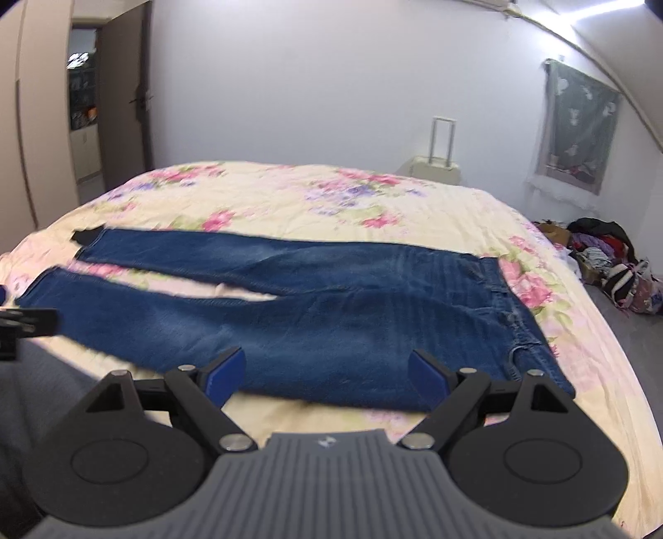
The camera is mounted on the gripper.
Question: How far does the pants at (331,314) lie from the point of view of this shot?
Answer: The camera is 0.467 metres from the pants at (331,314).

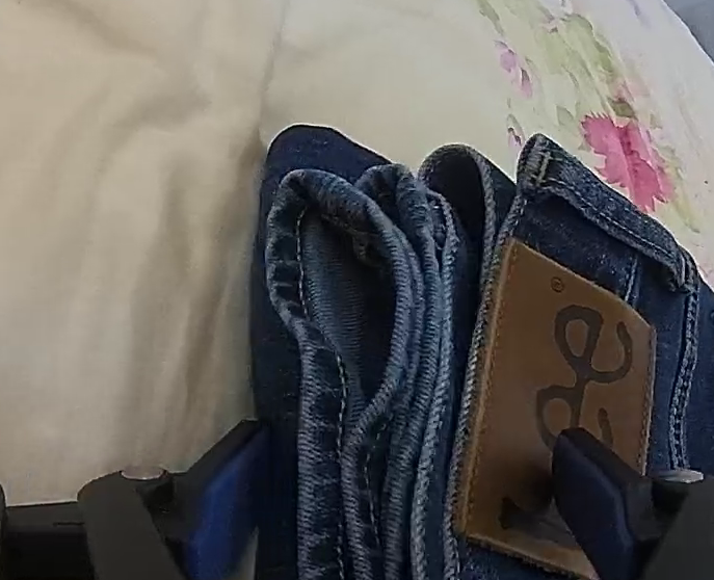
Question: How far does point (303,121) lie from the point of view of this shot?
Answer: The camera is 0.208 metres from point (303,121).

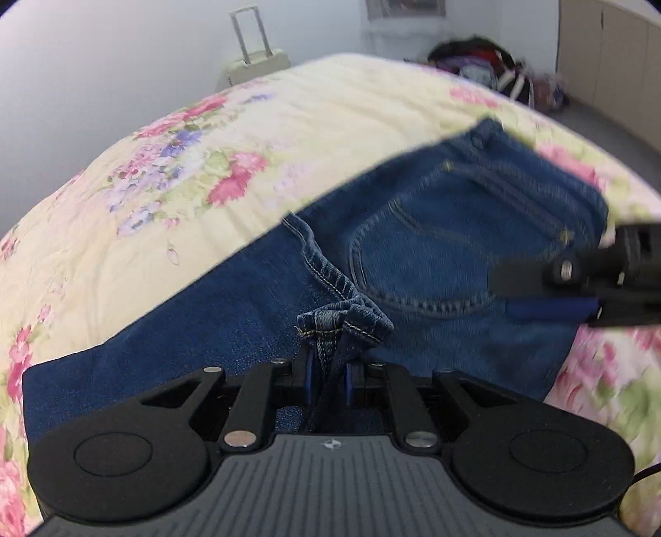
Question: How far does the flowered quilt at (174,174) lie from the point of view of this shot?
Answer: The camera is 0.439 metres from the flowered quilt at (174,174).

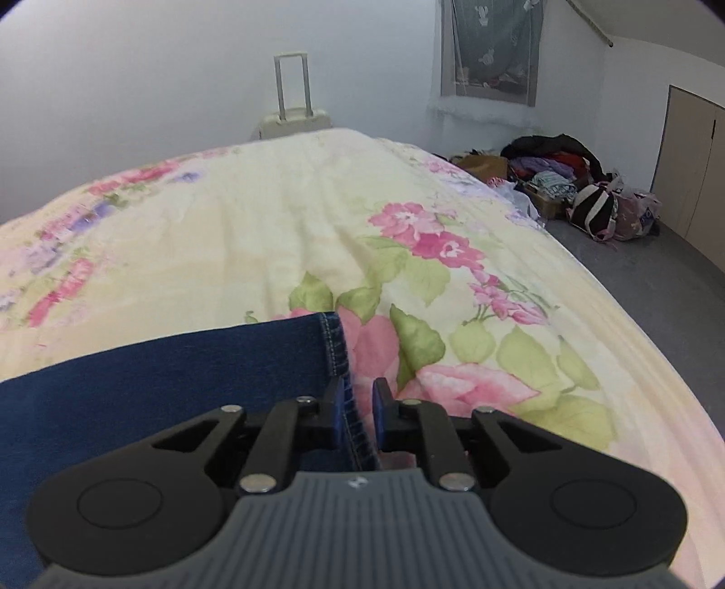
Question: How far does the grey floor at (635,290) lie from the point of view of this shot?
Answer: The camera is 1.290 metres from the grey floor at (635,290).

